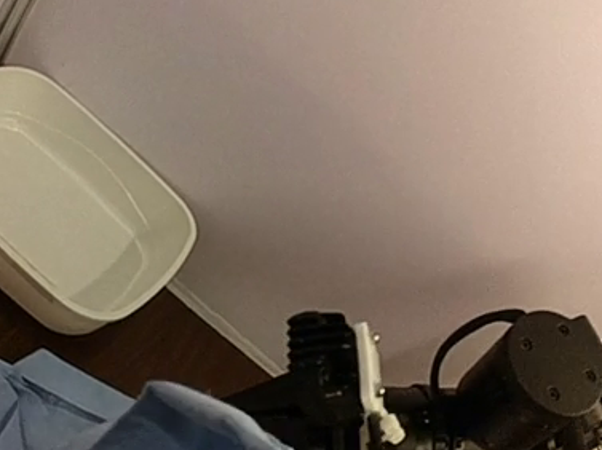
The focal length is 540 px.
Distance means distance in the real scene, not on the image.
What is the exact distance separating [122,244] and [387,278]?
350mm

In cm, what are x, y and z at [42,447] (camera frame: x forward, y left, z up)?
(41.3, 23.0, -19.8)

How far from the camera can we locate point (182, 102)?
0.66 meters

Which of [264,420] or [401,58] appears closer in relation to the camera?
[264,420]

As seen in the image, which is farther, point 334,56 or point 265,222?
point 265,222

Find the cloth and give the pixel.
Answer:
(205, 438)

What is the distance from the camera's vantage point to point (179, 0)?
60.2 cm

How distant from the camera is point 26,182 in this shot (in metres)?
0.63

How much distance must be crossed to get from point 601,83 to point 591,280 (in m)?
0.25

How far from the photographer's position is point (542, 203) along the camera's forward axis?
60.7cm

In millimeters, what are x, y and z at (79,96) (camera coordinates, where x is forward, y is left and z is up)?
(679, 302, 177)

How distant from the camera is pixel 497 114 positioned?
578 mm

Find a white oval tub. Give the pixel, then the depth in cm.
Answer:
[181,238], 66.9 cm

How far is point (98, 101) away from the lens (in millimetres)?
677

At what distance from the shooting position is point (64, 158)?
69.2 cm

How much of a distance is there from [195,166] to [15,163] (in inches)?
9.54

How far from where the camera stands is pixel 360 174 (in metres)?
0.65

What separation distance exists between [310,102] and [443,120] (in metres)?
0.16
